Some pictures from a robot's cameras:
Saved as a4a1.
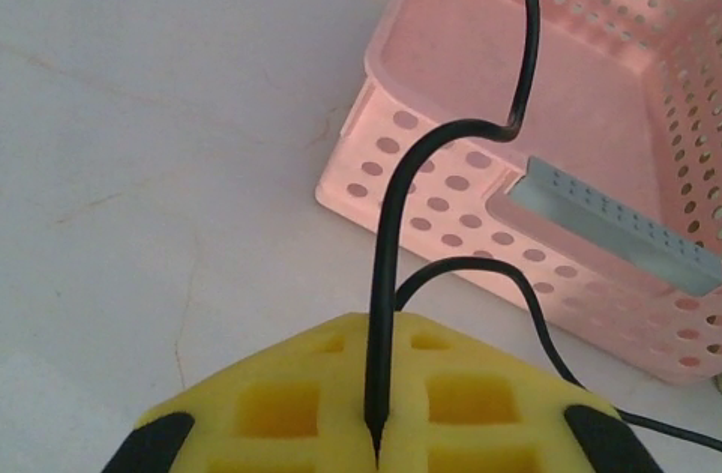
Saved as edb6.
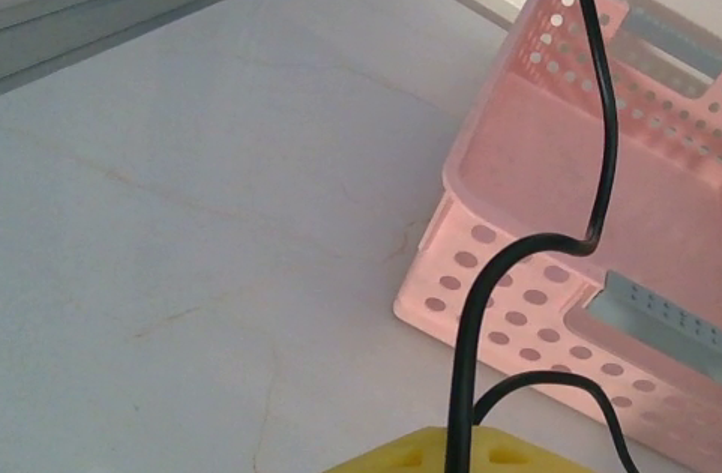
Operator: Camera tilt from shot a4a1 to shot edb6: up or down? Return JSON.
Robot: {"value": "up"}
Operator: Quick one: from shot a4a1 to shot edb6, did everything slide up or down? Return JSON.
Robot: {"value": "down"}
